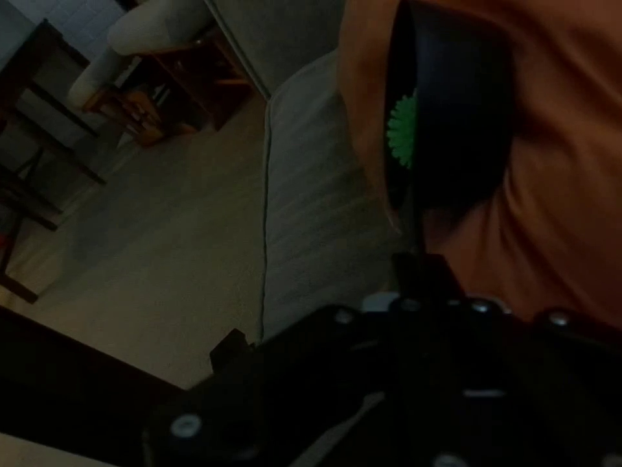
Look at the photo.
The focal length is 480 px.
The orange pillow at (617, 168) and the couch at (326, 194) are 0.31 m apart.
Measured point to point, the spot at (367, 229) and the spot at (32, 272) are 2.04 m apart.
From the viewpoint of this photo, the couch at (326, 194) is 0.44 m away.
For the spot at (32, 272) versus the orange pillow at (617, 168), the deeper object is the spot at (32, 272).
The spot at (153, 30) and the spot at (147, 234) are 0.63 m apart.
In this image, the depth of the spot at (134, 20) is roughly 1.48 m.
